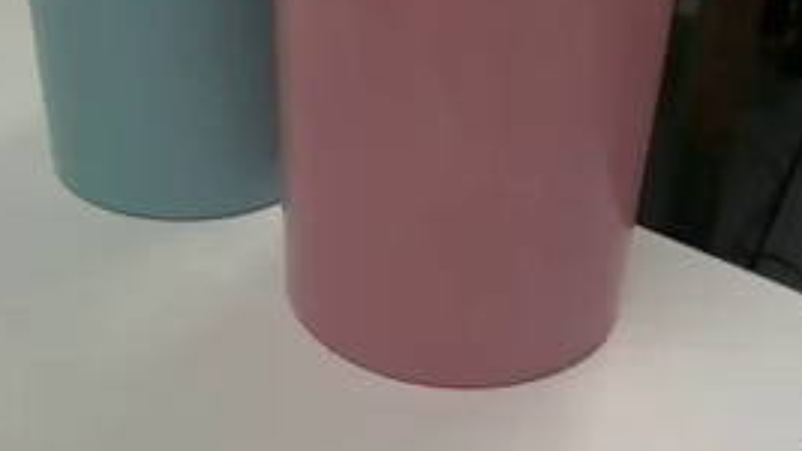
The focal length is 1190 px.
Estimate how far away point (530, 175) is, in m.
0.420
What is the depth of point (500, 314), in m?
0.451
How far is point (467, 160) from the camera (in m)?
0.416
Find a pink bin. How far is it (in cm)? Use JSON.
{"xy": [473, 1], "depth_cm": 38.4}
